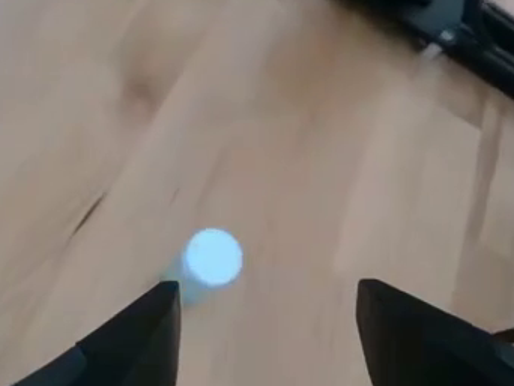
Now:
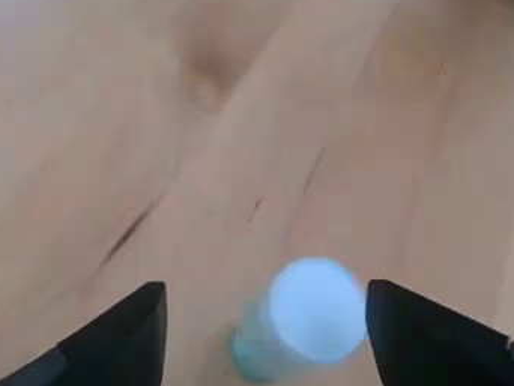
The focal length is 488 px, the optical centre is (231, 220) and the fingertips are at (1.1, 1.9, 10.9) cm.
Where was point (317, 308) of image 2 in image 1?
[216, 258]
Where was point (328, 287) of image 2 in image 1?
[221, 247]
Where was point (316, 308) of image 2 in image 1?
[216, 258]
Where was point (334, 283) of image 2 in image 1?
[224, 244]
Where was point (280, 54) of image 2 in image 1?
[193, 79]
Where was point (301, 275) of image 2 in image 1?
[206, 240]
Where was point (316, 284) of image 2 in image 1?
[214, 245]
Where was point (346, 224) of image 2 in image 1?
[236, 205]
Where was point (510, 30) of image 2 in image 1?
[357, 59]
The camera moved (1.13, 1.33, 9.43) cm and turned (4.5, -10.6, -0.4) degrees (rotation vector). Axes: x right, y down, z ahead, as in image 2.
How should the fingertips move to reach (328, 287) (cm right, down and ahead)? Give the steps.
Same point in image 1: (221, 247)
Lens distortion: small
With the camera's turn undone = (221, 247) rotated by (-4.5, 10.6, 0.4) degrees = (312, 287)
Shift in x = 312 - 328 = -16 px
Pixels from centre = 312 - 231 = 81 px
Depth = (focal length · move right - pixels from centre · move ahead) / shift = (488 · 1.13 - 81 · 9.43) / (-16) = (551.44 - 763.83) / (-16) = -212.39 / (-16) = 13.3 cm
Right of the camera = (x - centre x) · depth / focal length = (328 - 231) · 13.3 / 488 = 2.6 cm
Down from the camera = (y - centre y) · depth / focal length = (287 - 220) · 13.3 / 488 = 1.8 cm
Offset = (right, down, depth) - fingertips = (2.6, 1.8, 13.3) - (1.1, 1.9, 10.9) = (1.5, -0.1, 2.4) cm
Would the fingertips close on that exact spot? no
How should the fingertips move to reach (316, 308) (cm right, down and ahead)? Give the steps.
Same point in image 1: (216, 258)
Lens distortion: small, but there's too little parallax to triangulate reliably
Depth by eye ≈ 12.4 cm
Right of the camera = (x - centre x) · depth / focal length = (316 - 231) · 12.4 / 488 = 2.2 cm
Down from the camera = (y - centre y) · depth / focal length = (308 - 220) · 12.4 / 488 = 2.2 cm
Offset = (right, down, depth) - fingertips = (2.2, 2.2, 12.4) - (1.1, 1.9, 10.9) = (1.1, 0.3, 1.5) cm
Would the fingertips close on that exact spot? maybe
